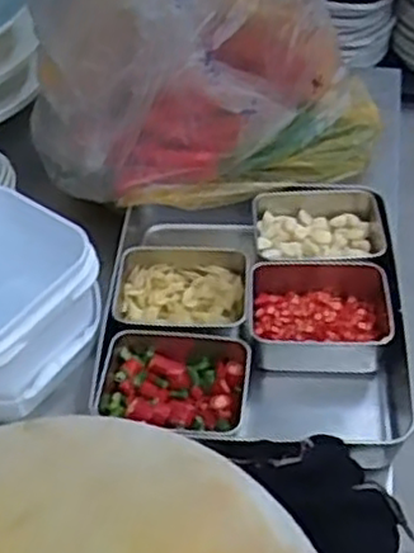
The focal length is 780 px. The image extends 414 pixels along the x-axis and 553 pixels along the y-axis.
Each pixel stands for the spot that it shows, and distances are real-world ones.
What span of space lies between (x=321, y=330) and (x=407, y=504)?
0.941 m

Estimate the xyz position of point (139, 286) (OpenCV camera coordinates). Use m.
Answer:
(-0.074, 0.010, 0.848)

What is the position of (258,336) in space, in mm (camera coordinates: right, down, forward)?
(51, 60, 795)

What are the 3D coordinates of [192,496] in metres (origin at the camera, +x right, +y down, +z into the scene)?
(-0.012, 0.170, 0.616)

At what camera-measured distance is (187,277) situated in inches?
33.97

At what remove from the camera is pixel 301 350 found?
0.780 m

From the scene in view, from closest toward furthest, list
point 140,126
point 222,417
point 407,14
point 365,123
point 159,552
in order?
point 159,552 < point 222,417 < point 140,126 < point 365,123 < point 407,14

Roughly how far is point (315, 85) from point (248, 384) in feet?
1.239

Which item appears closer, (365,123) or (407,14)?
(365,123)

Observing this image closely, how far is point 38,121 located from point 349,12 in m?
1.662

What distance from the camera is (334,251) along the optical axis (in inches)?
34.97

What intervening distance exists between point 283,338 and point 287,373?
0.038 m

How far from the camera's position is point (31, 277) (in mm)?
878

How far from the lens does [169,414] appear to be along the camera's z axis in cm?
73.9

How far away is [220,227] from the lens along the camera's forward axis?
36.95 inches

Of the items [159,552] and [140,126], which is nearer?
[159,552]

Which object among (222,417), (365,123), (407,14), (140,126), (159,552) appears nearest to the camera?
(159,552)

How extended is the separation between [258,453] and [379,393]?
0.539ft

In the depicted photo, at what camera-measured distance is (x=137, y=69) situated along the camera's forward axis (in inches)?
30.82

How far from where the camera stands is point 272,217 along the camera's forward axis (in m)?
0.908

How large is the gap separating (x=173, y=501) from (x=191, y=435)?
0.083 meters

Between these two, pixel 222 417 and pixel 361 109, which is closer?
pixel 222 417

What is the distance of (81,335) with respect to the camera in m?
0.773
